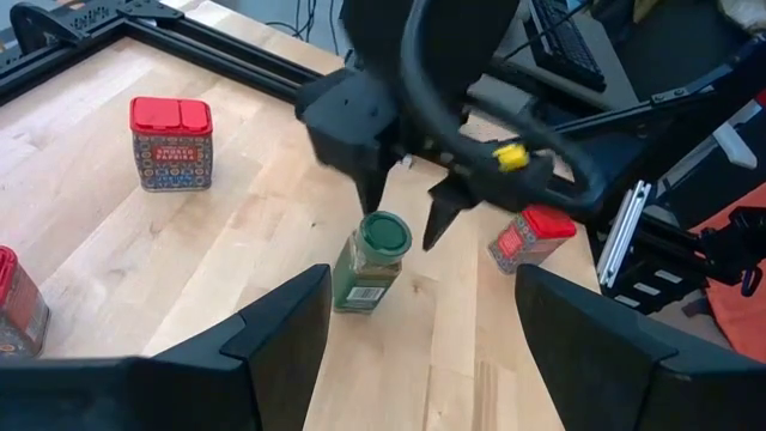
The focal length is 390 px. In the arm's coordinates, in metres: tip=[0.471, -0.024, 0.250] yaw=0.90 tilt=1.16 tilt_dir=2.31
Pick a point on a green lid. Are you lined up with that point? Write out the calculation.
Green lid: pixel (384, 241)
Spot straight below the gripper: below the picture
Error right in the picture ≈ 0.036 m
Error up in the picture ≈ 0.141 m
Picture right, in the arm's axes = (cos(yaw), sin(yaw)) = (cos(0.90), sin(0.90)) = (0.622, 0.783)
Picture up, in the arm's axes = (-sin(yaw), cos(yaw)) = (-0.783, 0.622)
Move = error right * picture right + error up * picture up = 0.036 * (0.622, 0.783) + 0.141 * (-0.783, 0.622) = (-0.088, 0.116) m
Goal = tip + move = (0.471, -0.024) + (-0.088, 0.116) = (0.383, 0.092) m
Length of the move = sqrt((-0.088)^2 + 0.116^2) = 0.146 m
Lined up (within 0.02 m)? 0.146 >= 0.02, so no
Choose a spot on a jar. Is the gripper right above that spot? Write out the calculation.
Jar: pixel (368, 265)
Spot straight below the gripper: below the picture
Error right in the picture ≈ 0.029 m
Error up in the picture ≈ 0.130 m
Picture right, in the arm's axes = (cos(yaw), sin(yaw)) = (cos(0.90), sin(0.90)) = (0.622, 0.783)
Picture up, in the arm's axes = (-sin(yaw), cos(yaw)) = (-0.783, 0.622)
Move = error right * picture right + error up * picture up = 0.029 * (0.622, 0.783) + 0.130 * (-0.783, 0.622) = (-0.084, 0.104) m
Goal = tip + move = (0.471, -0.024) + (-0.084, 0.104) = (0.387, 0.080) m
Length of the move = sqrt((-0.084)^2 + 0.104^2) = 0.134 m
Lined up (within 0.02 m)? 0.134 >= 0.02, so no
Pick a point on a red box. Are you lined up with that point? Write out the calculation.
Red box: pixel (171, 121)
Spot straight below the gripper: below the picture
Error right in the picture ≈ -0.159 m
Error up in the picture ≈ 0.239 m
Picture right, in the arm's axes = (cos(yaw), sin(yaw)) = (cos(0.90), sin(0.90)) = (0.622, 0.783)
Picture up, in the arm's axes = (-sin(yaw), cos(yaw)) = (-0.783, 0.622)
Move = error right * picture right + error up * picture up = -0.159 * (0.622, 0.783) + 0.239 * (-0.783, 0.622) = (-0.286, 0.024) m
Goal = tip + move = (0.471, -0.024) + (-0.286, 0.024) = (0.185, 0.000) m
Length of the move = sqrt((-0.286)^2 + 0.024^2) = 0.287 m
Lined up (within 0.02 m)? 0.287 >= 0.02, so no
